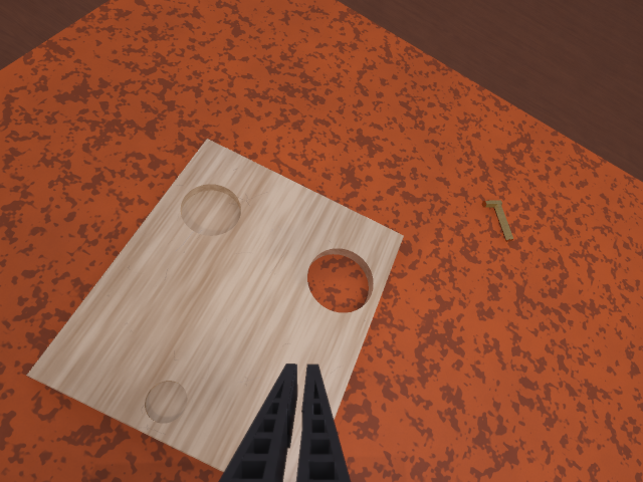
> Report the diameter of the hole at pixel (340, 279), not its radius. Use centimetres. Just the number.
4.1
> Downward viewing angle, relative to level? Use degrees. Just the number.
62
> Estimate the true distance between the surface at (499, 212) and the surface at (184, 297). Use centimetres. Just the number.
22.5
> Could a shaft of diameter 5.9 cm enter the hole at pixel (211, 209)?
No
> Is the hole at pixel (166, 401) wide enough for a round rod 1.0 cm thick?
Yes
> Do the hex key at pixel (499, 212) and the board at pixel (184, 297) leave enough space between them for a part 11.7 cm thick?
No
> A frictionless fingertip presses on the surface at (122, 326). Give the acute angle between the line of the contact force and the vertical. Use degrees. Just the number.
0
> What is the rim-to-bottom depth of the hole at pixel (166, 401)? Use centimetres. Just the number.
0.3
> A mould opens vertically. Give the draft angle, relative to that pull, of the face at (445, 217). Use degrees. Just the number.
90
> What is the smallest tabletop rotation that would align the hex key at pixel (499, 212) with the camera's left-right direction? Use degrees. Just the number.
81
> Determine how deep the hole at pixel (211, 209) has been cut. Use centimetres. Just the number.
0.7
